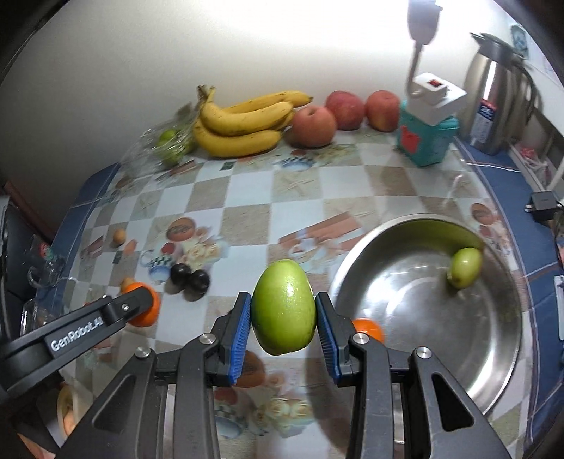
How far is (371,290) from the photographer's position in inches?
7.87

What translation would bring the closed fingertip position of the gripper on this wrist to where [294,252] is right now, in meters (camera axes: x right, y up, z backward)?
(0.013, 0.026, -0.109)

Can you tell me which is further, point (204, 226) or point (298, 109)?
point (298, 109)

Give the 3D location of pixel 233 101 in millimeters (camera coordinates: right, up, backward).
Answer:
(-100, 298, -379)

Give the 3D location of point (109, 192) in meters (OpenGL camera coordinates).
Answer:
(-0.432, 0.127, -0.406)

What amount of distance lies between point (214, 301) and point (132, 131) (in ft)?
1.745

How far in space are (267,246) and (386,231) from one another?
132 millimetres

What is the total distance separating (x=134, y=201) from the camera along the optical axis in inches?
13.66

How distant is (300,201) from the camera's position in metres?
0.273

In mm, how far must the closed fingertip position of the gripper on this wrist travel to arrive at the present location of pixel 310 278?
96

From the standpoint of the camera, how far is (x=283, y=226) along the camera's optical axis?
25.8 cm

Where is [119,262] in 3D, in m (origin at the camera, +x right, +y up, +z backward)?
(-0.264, -0.032, -0.281)

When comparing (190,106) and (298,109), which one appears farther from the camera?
(190,106)

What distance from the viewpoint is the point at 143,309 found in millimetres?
136

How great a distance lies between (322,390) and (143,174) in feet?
1.673

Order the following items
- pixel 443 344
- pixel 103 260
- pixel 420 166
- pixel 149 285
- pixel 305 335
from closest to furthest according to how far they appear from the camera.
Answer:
pixel 305 335 < pixel 443 344 < pixel 149 285 < pixel 420 166 < pixel 103 260

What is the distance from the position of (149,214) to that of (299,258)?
0.266 m

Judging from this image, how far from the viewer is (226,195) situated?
0.987ft

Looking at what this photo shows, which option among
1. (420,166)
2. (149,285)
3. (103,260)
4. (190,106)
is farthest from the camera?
(190,106)

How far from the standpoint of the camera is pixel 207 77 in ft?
1.103

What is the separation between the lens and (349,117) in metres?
0.314

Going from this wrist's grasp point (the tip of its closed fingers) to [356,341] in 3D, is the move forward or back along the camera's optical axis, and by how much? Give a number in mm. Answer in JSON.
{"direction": "back", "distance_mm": 58}

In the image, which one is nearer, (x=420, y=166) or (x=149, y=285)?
(x=149, y=285)

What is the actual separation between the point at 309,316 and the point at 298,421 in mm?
135

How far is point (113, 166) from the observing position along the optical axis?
0.489 meters

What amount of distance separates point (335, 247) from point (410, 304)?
4.10 inches

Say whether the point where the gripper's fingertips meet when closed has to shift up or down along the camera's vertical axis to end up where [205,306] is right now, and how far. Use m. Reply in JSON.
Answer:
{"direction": "down", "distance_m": 0.034}
